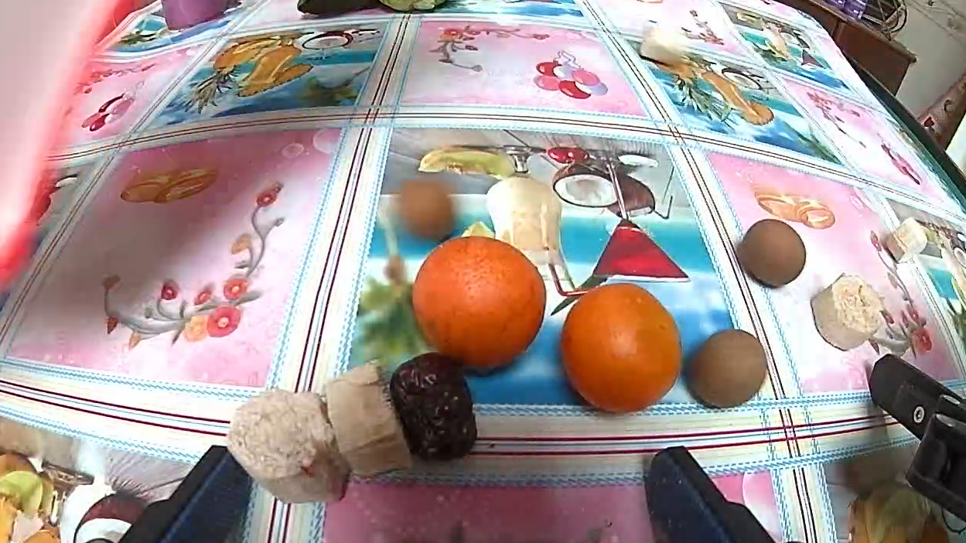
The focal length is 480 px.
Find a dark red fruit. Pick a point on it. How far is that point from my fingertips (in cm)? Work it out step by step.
Where the fingertips would meet: pixel (445, 442), depth ≈ 13.1 cm
Dark red fruit: pixel (434, 404), depth ≈ 10.7 cm
Forward = object depth − fingertip depth = 10.7 − 13.1 = -2.4 cm
Right of the fingertips ≈ -0.2 cm
Down from the fingertips ≈ -1.5 cm
Distance = √(forward² + right² + down²) = √((-2.4)² + (-0.2)² + (-1.5)²) = 2.8 cm
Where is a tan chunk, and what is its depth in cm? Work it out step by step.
Location: (366, 423)
Edge pixels: (346, 372), (381, 471)
Size in pixels = √((381 − 346)² + (471 − 372)²) = 105 px
Real size ≈ 2.4 cm
Distance from the camera = focal length × real size / size in pixels = 480 × 2.4 / 105 = 11.0 cm
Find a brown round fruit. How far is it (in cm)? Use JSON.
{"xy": [727, 367], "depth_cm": 11.2}
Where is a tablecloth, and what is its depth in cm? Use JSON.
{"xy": [203, 257], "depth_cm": 15.5}
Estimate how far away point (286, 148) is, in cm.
19.1
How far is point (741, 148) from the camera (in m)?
0.201
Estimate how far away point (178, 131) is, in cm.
20.8
